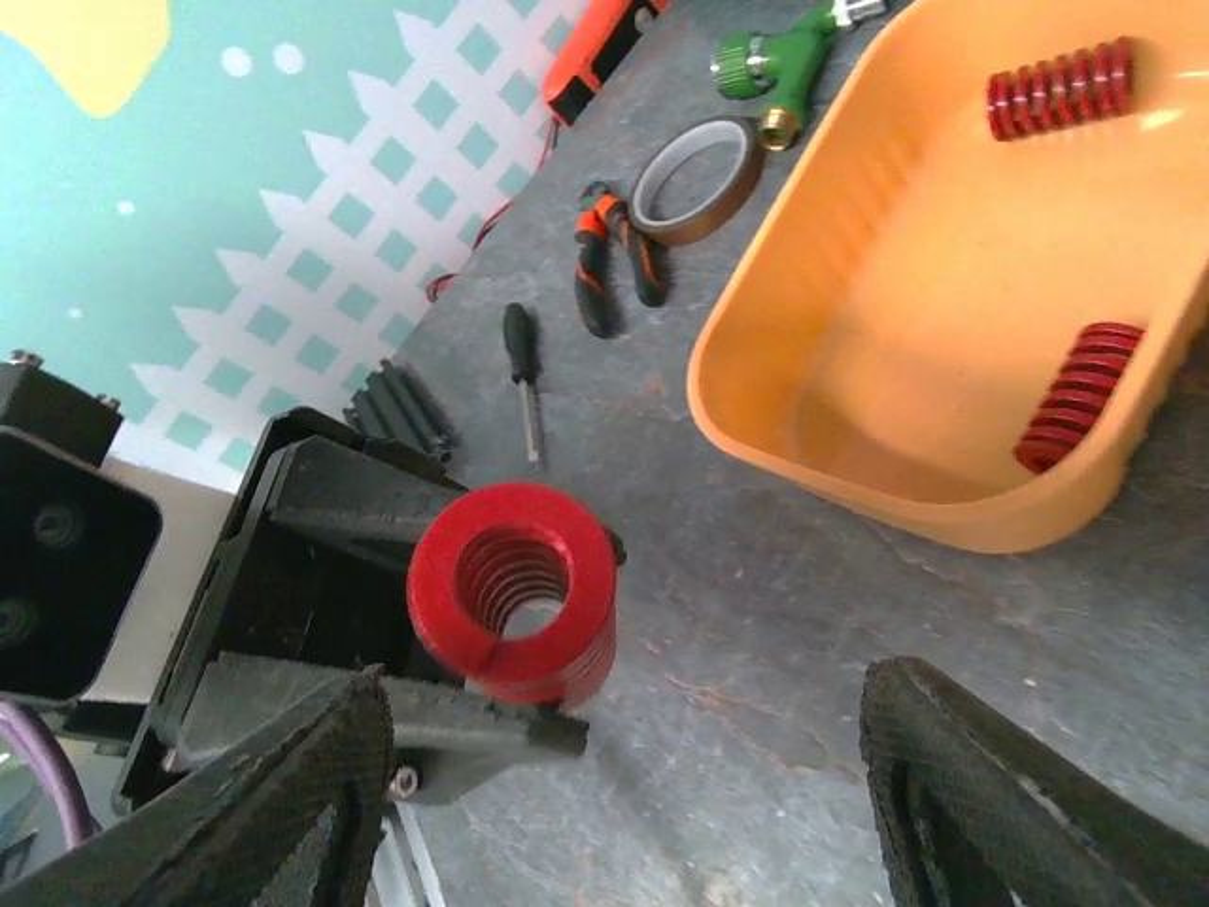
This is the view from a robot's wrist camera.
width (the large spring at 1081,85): 1.1 inches.
